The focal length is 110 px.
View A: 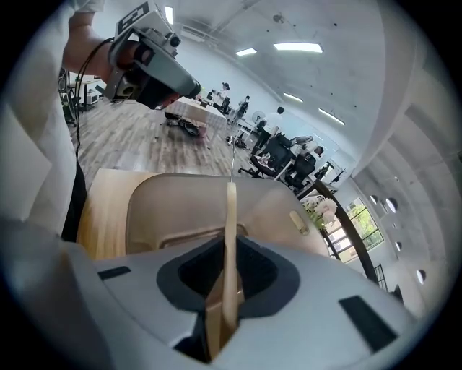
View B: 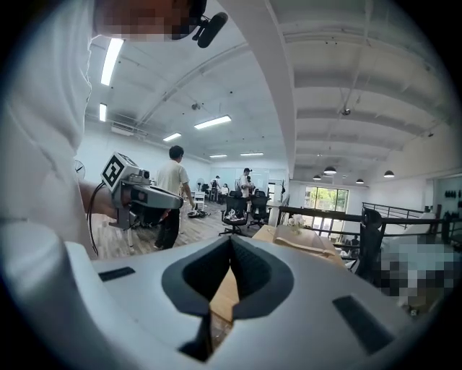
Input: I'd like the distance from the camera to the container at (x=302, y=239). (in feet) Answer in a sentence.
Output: The container at (x=302, y=239) sits 1.8 feet from the camera.
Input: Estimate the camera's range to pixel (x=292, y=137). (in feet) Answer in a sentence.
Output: Relative to the camera, pixel (x=292, y=137) sits at a depth of 5.3 feet.
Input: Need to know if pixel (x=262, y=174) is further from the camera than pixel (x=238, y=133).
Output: yes
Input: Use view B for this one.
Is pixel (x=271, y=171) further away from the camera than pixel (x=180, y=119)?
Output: yes
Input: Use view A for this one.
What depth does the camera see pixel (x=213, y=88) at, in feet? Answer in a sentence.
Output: In camera coordinates, pixel (x=213, y=88) has a depth of 12.3 feet.
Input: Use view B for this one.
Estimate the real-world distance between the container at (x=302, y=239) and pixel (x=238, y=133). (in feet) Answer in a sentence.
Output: The straight-line distance between the container at (x=302, y=239) and pixel (x=238, y=133) is 15.9 feet.
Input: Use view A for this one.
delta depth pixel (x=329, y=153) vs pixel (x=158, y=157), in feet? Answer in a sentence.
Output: The offset in depth of pixel (x=329, y=153) relative to pixel (x=158, y=157) is 6.4 feet.
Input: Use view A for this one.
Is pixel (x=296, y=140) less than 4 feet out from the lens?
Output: no
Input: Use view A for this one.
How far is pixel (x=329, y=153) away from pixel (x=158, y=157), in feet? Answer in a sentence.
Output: The estimated distance from pixel (x=158, y=157) to pixel (x=329, y=153) is 17.9 feet.
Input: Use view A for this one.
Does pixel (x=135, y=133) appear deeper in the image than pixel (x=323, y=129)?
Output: no
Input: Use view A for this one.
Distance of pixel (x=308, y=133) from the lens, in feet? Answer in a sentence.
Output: Pixel (x=308, y=133) lies at roughly 12.9 feet from the camera.
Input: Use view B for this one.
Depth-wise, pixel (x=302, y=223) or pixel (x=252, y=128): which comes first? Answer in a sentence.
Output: The nearer to the camera, of pixel (x=302, y=223) and pixel (x=252, y=128), is pixel (x=302, y=223).
